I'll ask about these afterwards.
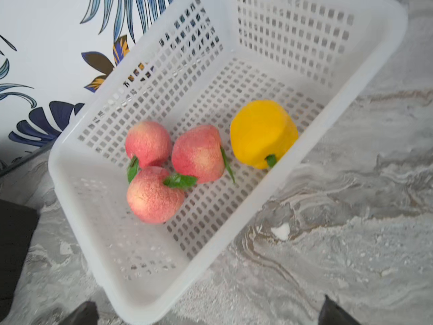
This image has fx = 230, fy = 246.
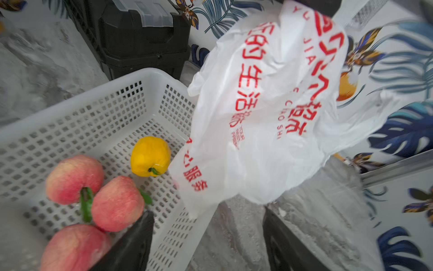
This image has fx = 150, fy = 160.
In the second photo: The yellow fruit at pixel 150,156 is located 0.206 m from the end effector's fingertips.
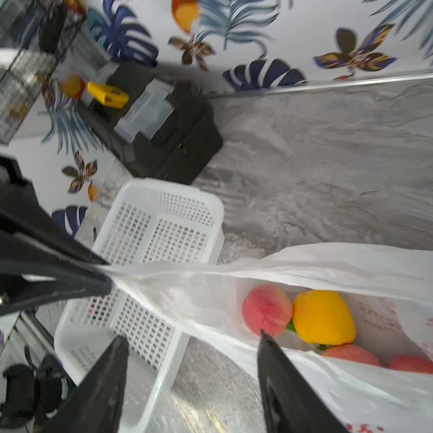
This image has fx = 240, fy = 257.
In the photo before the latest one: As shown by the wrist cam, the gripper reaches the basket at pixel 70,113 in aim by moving up.
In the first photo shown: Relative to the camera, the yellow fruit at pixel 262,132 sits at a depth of 0.239 m.
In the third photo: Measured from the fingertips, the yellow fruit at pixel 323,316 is 0.282 m away.
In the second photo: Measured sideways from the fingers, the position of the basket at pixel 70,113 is 0.212 m to the left.
